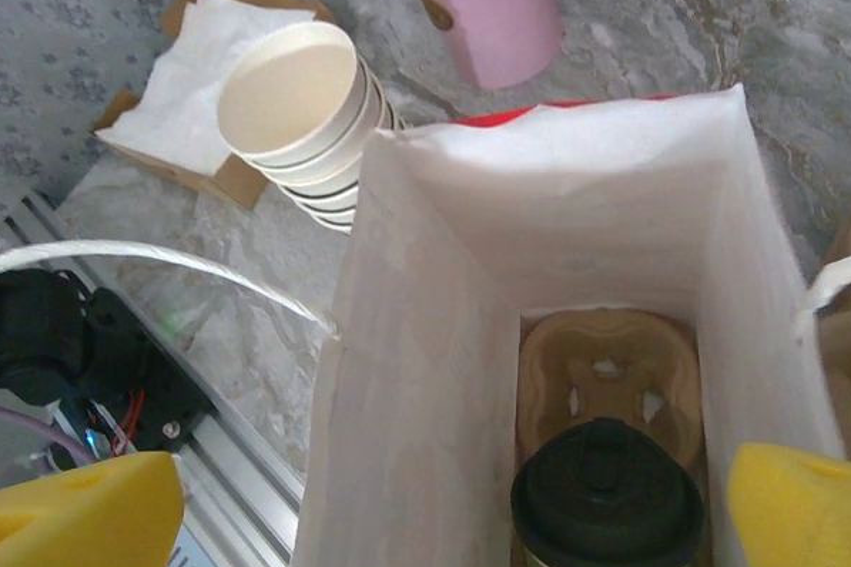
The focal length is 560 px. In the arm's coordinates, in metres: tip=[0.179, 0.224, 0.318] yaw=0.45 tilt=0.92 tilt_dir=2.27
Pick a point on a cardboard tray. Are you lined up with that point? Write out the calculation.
Cardboard tray: at (607, 356)
Going straight down, the gripper lands at: (579, 502)
Gap right in the picture ≈ 0.018 m
Gap up in the picture ≈ 0.092 m
Picture right, in the arm's axes = (cos(yaw), sin(yaw)) = (cos(0.45), sin(0.45)) = (0.900, 0.435)
Picture up, in the arm's axes = (-sin(yaw), cos(yaw)) = (-0.435, 0.900)
Move = gap right × picture right + gap up × picture up = 0.018 × (0.900, 0.435) + 0.092 × (-0.435, 0.900) = (-0.024, 0.091) m
Target = tip + move = (0.179, 0.224) + (-0.024, 0.091) = (0.155, 0.315) m
Length of the move = √((-0.024)² + 0.091²) = 0.094 m
Lined up (within 0.02 m)? 0.094 ≥ 0.02, so no
